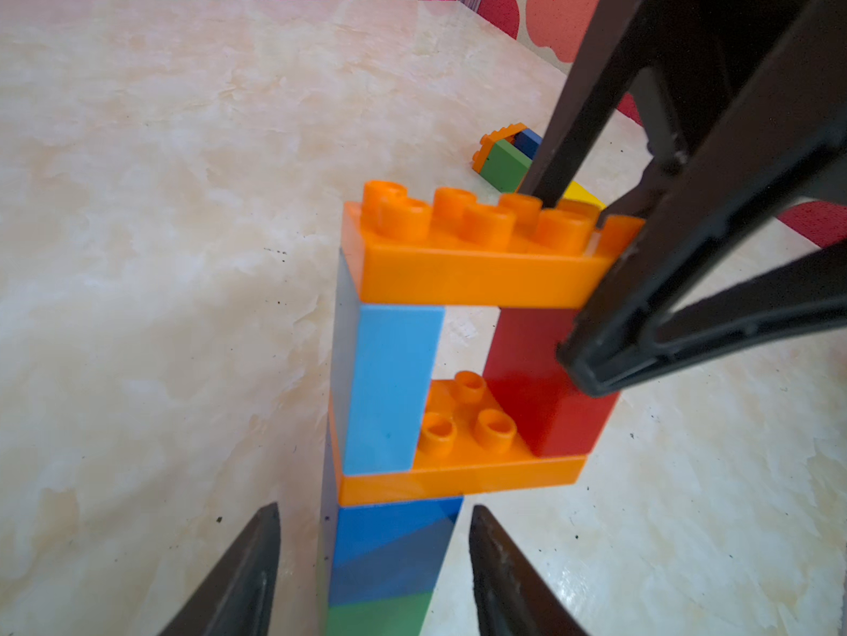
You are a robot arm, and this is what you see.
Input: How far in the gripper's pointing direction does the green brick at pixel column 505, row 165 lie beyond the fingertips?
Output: approx. 29.0 cm
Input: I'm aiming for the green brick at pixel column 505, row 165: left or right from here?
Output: right
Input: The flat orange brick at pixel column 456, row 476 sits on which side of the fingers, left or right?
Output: right
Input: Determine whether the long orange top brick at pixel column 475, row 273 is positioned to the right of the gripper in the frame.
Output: yep
